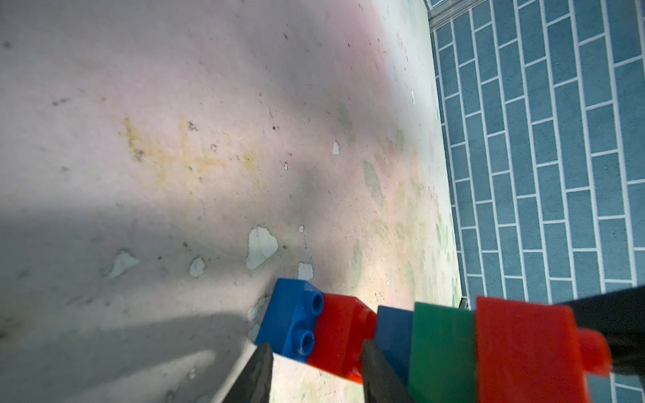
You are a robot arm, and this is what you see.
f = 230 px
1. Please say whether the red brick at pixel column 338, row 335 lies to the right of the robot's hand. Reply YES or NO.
YES.
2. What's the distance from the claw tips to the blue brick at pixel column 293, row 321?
About 12 mm.
